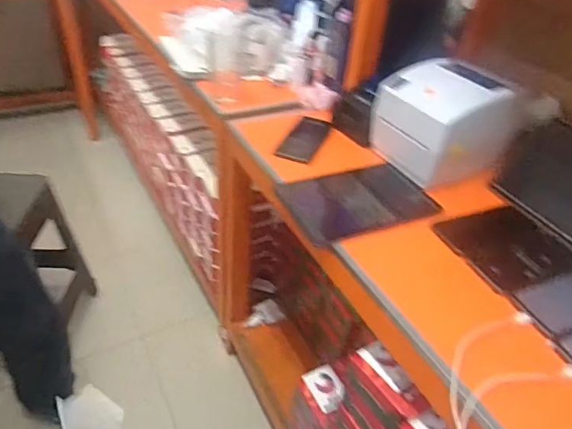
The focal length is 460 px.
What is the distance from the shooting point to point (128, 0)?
1.76 m

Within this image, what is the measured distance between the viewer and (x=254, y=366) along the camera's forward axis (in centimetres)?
134.4

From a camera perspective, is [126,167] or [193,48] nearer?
[193,48]

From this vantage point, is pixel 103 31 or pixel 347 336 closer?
pixel 347 336

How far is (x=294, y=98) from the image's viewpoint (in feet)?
3.55

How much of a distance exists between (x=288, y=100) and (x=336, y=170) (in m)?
0.32

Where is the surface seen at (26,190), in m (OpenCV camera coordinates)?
(-0.674, -0.061, 1.191)

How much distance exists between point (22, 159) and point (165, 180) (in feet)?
3.18

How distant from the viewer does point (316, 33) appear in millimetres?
1337

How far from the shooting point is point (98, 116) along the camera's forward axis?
7.614ft

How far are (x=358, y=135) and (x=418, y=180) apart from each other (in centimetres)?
17.7

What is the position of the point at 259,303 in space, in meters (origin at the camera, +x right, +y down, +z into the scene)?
(-0.081, 0.274, 1.439)

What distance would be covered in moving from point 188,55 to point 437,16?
2.046 feet

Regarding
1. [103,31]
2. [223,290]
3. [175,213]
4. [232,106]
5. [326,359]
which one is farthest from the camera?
[103,31]

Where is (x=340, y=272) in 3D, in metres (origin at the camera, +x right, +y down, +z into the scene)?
(0.083, 0.089, 0.712)

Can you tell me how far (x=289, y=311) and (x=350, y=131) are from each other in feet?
2.02

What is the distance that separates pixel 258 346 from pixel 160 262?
61.1 cm

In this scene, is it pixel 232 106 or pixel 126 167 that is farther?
pixel 126 167

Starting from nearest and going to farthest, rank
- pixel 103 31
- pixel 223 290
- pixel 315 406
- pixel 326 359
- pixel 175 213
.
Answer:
1. pixel 315 406
2. pixel 326 359
3. pixel 223 290
4. pixel 175 213
5. pixel 103 31

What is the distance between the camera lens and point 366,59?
3.332ft

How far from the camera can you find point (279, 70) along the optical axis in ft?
3.85

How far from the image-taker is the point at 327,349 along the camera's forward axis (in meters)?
1.14

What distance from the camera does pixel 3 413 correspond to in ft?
4.09
